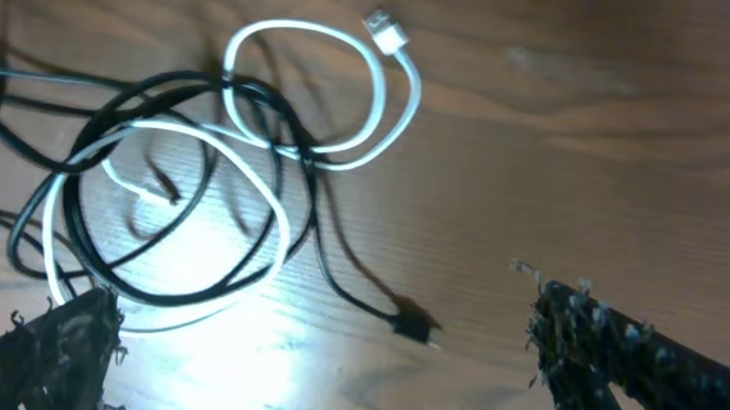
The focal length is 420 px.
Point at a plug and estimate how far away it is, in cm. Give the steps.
Location: (389, 37)
Endpoints: (372, 14), (398, 49)
Span in pixels = √((398 - 372)² + (49 - 14)²) = 44 px
Physical span ≈ 2.6 cm
Distance = focal length · physical span / span in pixels = 420 · 2.6 / 44 = 24.8 cm
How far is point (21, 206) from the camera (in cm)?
28.3
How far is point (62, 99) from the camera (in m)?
0.266
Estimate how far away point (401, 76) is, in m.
0.260
